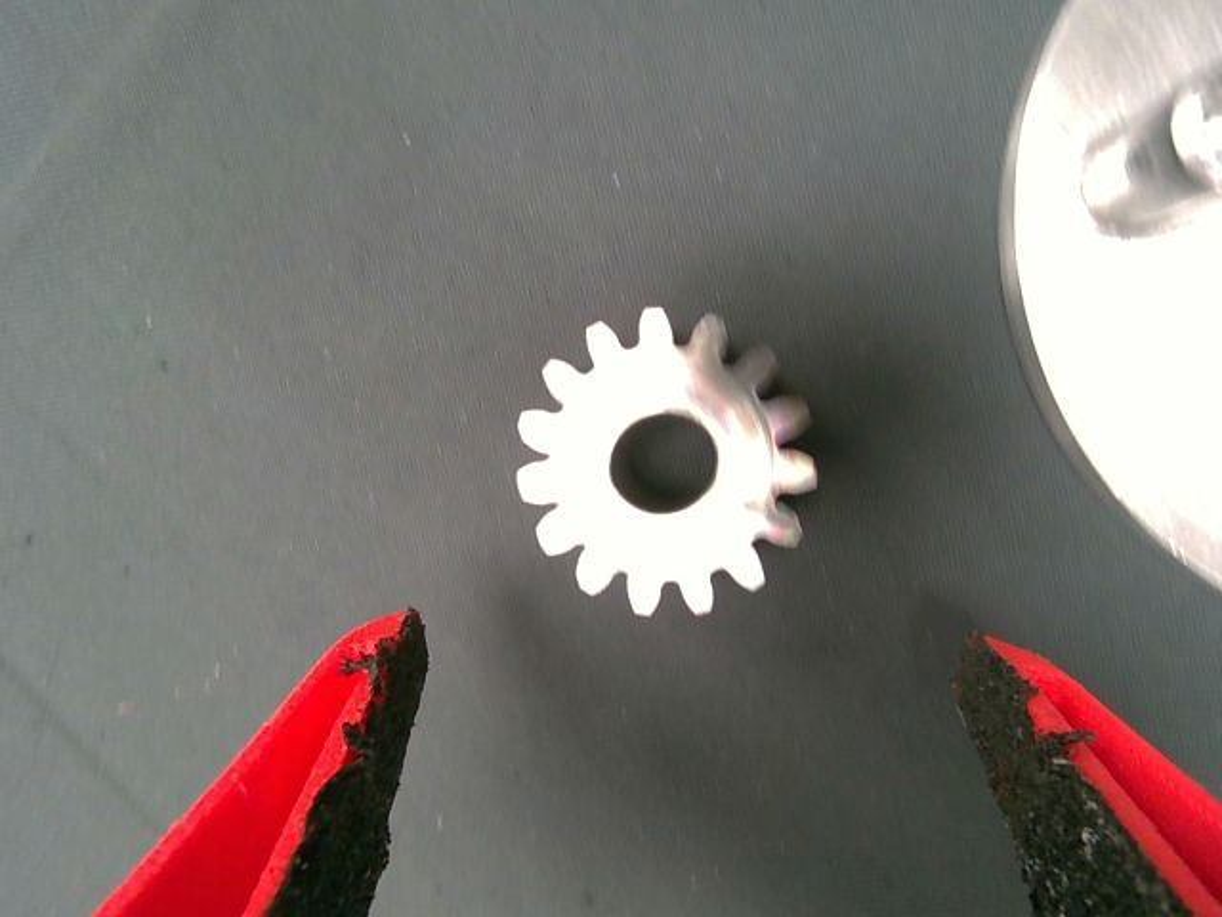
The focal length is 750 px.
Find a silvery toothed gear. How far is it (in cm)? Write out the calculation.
Pixel: (646, 381)
Opposite edges: (537, 461), (812, 461)
Size in pixels = 812 - 537 = 275 px
Physical size ≈ 3.8 cm
Depth = focal length · physical size / size in pixels = 750 · 3.8 / 275 = 10.4 cm
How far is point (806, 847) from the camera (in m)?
0.129
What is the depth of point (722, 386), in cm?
10.0
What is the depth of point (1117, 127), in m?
0.107
